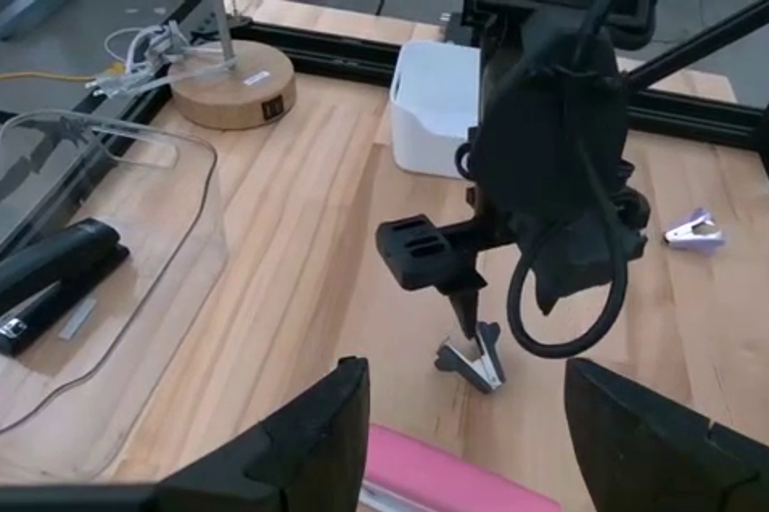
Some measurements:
my fingertips and the black stapler at (42, 280): how far apart, in inches?
16.2

